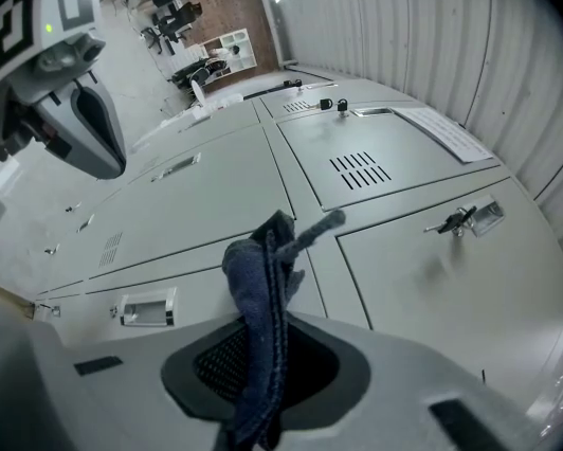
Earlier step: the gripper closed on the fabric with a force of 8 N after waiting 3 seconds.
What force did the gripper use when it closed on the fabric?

8 N

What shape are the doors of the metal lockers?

Rectangular

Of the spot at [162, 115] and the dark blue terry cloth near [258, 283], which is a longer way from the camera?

The spot at [162, 115].

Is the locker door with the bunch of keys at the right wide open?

No, that door is closed.

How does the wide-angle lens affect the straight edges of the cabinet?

They look curved

